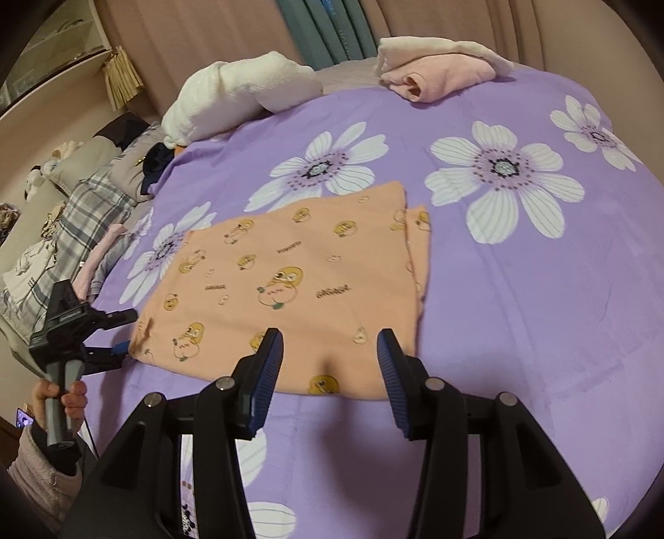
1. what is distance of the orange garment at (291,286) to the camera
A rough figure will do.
Roughly 25cm
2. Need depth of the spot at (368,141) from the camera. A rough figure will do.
Roughly 40cm
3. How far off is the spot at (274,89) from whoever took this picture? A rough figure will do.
Roughly 44cm
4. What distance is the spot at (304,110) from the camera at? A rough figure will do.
Roughly 50cm
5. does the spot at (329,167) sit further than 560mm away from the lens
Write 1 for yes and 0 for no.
0
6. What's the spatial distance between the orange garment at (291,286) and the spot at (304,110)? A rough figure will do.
Roughly 46cm
